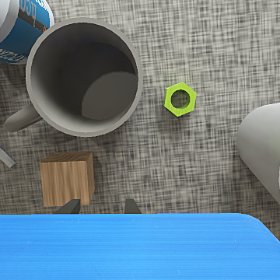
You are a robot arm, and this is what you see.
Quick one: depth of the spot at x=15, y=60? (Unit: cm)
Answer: approx. 22.8 cm
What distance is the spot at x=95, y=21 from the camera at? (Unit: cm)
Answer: approx. 17.5 cm
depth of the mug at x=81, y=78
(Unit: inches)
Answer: approx. 10.1 in
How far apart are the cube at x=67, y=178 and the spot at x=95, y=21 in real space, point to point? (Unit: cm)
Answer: approx. 12.3 cm
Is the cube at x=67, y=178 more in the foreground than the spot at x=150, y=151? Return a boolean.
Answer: true
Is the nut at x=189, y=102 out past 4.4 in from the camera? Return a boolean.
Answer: true
